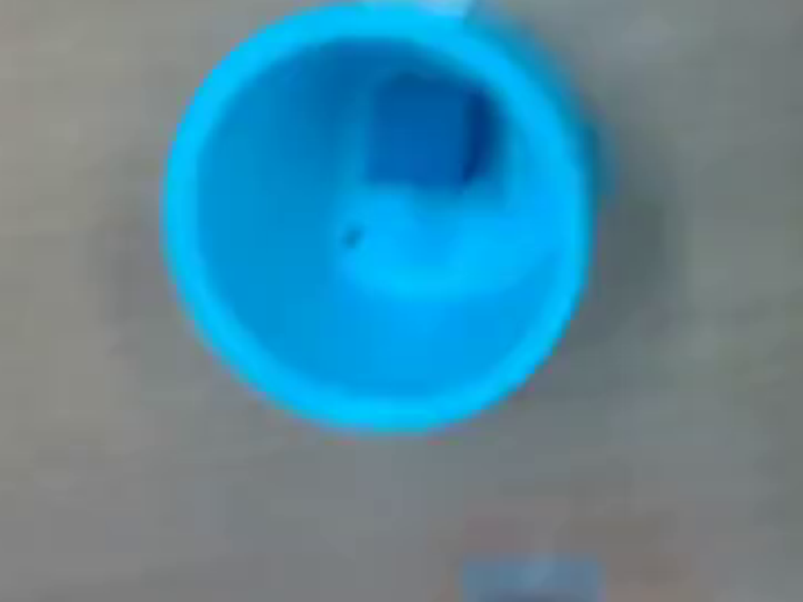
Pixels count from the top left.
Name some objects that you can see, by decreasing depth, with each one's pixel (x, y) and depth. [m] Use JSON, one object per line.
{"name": "blue cup", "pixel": [343, 298], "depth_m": 0.380}
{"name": "blue cube", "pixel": [423, 130], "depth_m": 0.344}

